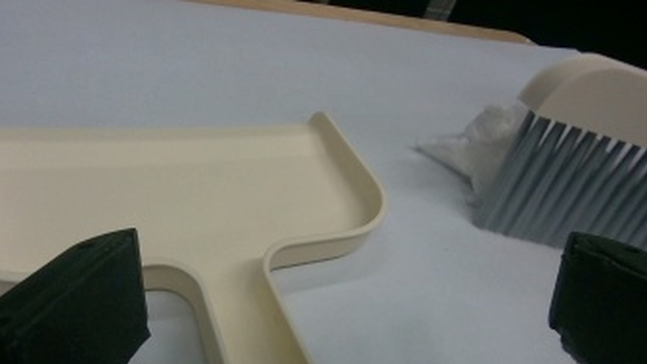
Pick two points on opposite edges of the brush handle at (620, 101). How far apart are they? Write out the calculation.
True span: about 3.2 cm
Endpoints: (610, 137), (631, 65)
Span in the image = sqrt((631 - 610)^2 + (137 - 65)^2) = 75 px
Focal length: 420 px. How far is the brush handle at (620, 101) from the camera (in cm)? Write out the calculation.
Distance = focal length * true span / span in the image = 420 * 3.2 / 75 = 17.9 cm
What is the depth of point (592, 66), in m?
0.181
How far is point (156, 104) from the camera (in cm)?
23.1
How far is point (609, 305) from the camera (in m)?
0.075
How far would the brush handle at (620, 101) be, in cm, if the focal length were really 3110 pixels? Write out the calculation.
Distance = focal length * true span / span in the image = 3110 * 3.2 / 75 = 132.7 cm
